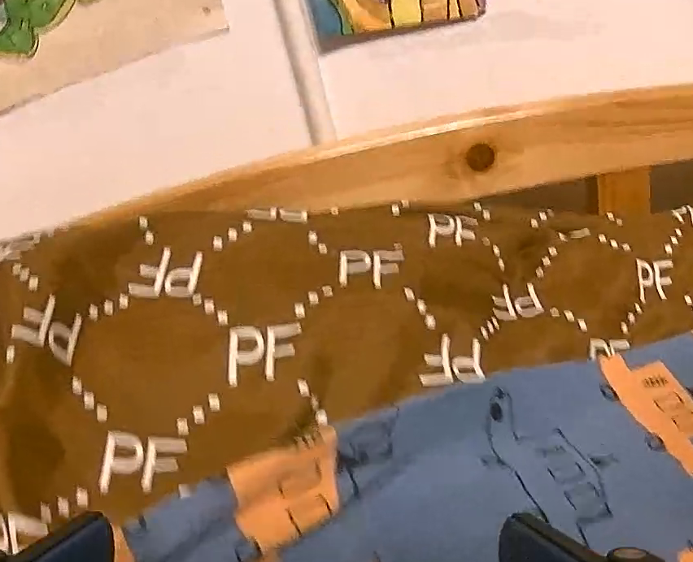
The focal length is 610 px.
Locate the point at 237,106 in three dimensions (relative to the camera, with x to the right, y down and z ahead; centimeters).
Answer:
(-7.8, -13.0, 42.8)

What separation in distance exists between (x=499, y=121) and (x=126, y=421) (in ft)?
0.966

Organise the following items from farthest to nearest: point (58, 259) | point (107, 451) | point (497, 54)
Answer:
point (497, 54) > point (58, 259) > point (107, 451)

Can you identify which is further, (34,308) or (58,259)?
(58,259)

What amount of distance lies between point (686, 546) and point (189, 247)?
287mm

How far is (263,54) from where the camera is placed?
41.4 cm

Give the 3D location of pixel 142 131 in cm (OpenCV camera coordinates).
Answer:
(-14.9, -11.5, 42.6)

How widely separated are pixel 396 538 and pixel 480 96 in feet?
1.108

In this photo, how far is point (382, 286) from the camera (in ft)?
1.006

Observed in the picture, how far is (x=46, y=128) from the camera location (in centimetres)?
41.4

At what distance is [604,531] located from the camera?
0.741ft

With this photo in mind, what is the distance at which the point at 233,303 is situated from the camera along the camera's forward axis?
0.292 metres

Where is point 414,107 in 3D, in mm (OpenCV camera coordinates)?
(51, -131, 441)

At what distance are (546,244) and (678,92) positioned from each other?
167 millimetres

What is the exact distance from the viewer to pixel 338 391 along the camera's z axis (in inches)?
10.82

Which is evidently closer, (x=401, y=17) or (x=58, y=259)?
(x=58, y=259)

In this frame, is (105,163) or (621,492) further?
(105,163)

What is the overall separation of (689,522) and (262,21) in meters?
0.404

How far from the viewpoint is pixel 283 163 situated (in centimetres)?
38.4

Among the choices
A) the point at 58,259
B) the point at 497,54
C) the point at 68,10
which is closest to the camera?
the point at 58,259

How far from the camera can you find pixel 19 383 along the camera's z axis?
0.220m

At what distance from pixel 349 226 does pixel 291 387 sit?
11.2 cm

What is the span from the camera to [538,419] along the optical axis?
0.898 ft
